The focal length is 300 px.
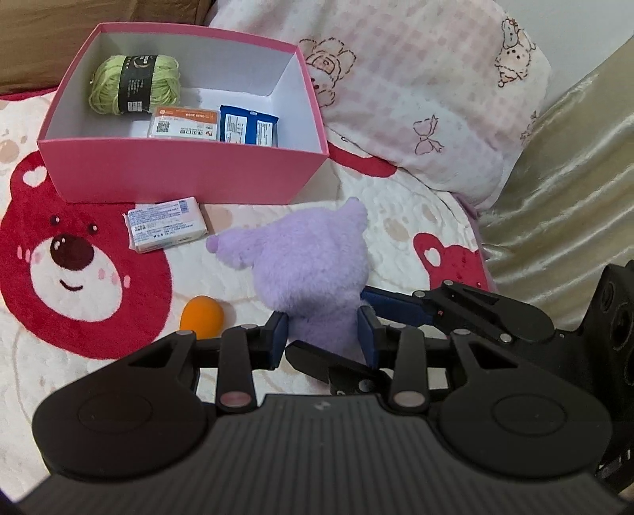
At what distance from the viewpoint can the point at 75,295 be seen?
210 mm

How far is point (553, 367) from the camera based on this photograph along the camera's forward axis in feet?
0.374

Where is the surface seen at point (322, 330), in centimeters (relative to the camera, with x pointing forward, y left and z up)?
(14.1, -0.1, -4.2)

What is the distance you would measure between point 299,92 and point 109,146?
244 millimetres

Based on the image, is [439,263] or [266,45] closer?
[266,45]

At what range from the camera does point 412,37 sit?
0.353 m

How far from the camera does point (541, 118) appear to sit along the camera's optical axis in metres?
0.645

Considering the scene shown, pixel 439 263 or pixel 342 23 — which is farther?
pixel 439 263

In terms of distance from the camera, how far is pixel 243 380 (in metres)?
0.070

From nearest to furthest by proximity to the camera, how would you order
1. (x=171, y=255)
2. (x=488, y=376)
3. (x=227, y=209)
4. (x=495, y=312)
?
(x=488, y=376)
(x=495, y=312)
(x=171, y=255)
(x=227, y=209)

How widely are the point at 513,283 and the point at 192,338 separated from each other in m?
0.838

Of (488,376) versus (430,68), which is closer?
(488,376)

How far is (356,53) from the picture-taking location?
377 millimetres

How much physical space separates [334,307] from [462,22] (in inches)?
18.79

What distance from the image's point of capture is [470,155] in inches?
18.88

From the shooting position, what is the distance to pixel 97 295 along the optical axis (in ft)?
0.734

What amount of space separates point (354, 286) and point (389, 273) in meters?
0.262

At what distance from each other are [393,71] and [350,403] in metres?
0.470

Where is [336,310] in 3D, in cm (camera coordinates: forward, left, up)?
(14.4, -0.7, -3.2)

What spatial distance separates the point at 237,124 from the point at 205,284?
0.210m

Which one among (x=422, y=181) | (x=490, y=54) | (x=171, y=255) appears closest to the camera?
(x=171, y=255)

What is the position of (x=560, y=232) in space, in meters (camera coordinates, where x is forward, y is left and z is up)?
(0.631, -0.672, 0.035)

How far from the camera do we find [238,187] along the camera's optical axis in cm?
30.7
